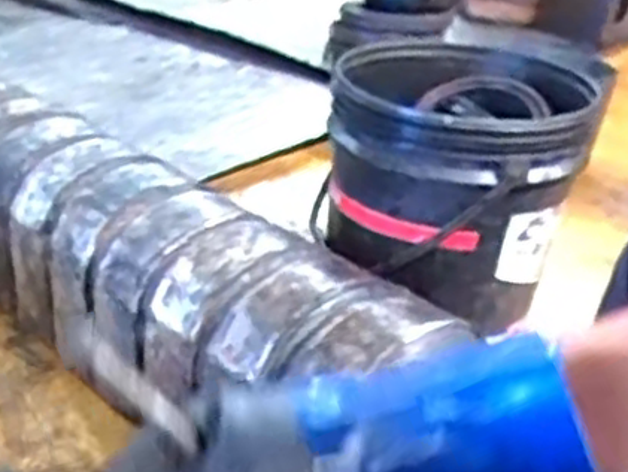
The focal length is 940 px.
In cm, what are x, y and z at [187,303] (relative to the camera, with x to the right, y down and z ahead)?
(-13.4, 7.1, 98.5)

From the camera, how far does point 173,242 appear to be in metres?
1.052

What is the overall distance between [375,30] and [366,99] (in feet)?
4.313

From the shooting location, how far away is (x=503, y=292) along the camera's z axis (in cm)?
117.9

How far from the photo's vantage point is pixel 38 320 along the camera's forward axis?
1263 millimetres

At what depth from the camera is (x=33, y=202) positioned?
1188 millimetres

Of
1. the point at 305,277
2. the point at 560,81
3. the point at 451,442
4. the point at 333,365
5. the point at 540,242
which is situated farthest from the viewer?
the point at 560,81

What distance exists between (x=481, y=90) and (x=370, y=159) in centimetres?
23.8

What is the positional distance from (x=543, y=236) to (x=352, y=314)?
340mm

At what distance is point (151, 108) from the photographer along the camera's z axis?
2291 millimetres

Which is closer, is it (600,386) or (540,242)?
(600,386)

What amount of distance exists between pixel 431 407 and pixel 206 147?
5.512 ft

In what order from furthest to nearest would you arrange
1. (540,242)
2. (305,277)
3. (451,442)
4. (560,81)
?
(560,81) → (540,242) → (305,277) → (451,442)

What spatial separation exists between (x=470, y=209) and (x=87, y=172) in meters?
0.480

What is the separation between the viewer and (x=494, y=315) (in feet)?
3.959

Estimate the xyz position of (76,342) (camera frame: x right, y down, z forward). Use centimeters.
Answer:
(-30.6, 13.8, 118.6)

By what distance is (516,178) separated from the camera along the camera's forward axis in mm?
1075

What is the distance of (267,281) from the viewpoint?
970 millimetres

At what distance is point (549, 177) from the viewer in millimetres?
1103

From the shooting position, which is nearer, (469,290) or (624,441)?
(624,441)

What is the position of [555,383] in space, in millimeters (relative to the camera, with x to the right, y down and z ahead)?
(89, 55, 368)

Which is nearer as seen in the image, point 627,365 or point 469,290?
point 627,365

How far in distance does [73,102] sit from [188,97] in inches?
12.93
